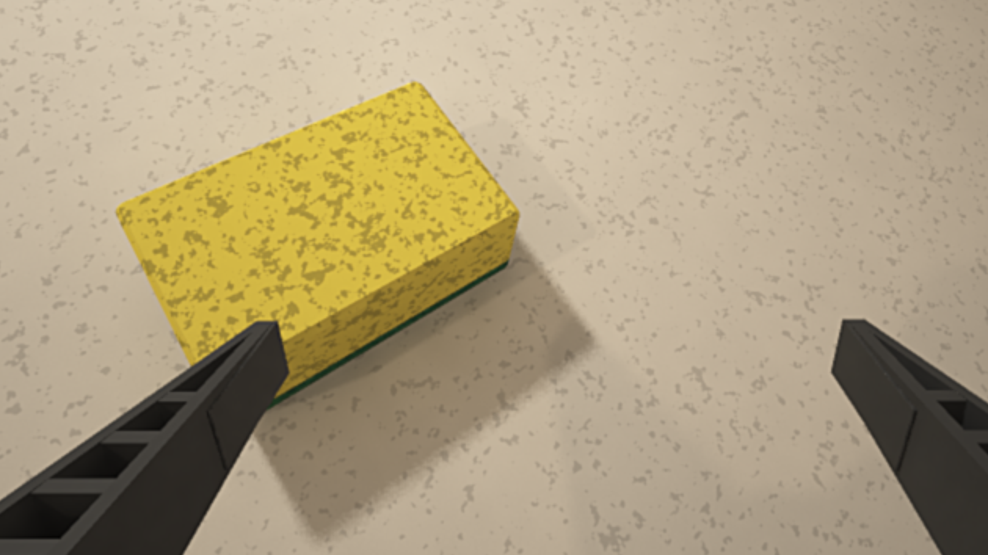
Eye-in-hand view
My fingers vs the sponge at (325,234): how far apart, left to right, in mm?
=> left by 67 millimeters
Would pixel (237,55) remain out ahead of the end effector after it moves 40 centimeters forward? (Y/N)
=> N
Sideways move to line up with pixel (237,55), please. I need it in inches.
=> left by 5.2 inches
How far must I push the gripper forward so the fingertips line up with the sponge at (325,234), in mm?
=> 61 millimeters
